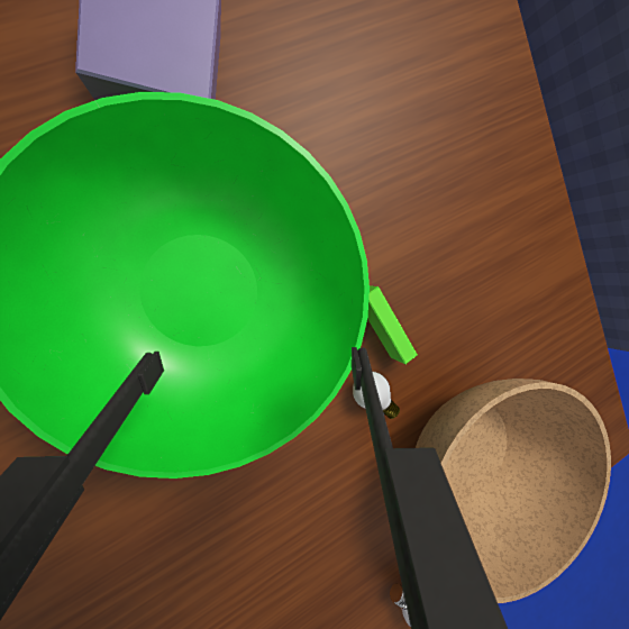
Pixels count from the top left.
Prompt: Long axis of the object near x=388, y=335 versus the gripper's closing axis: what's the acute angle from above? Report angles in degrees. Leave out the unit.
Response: 58

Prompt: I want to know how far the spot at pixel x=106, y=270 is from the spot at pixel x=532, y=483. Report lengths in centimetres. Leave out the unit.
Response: 36.6

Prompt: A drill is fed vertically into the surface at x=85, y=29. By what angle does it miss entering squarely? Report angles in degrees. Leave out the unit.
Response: 2

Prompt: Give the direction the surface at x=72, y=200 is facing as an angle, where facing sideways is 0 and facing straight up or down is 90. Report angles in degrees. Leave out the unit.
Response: 32

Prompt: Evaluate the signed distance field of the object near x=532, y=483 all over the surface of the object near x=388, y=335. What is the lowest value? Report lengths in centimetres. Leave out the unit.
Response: 4.1

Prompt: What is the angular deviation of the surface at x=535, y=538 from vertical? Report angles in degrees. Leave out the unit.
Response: 20

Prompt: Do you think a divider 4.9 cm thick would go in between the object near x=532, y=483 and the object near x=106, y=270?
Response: Yep

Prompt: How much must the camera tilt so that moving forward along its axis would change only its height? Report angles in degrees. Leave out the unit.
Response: 17

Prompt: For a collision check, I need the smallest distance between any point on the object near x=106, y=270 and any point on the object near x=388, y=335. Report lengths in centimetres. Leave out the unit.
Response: 3.0

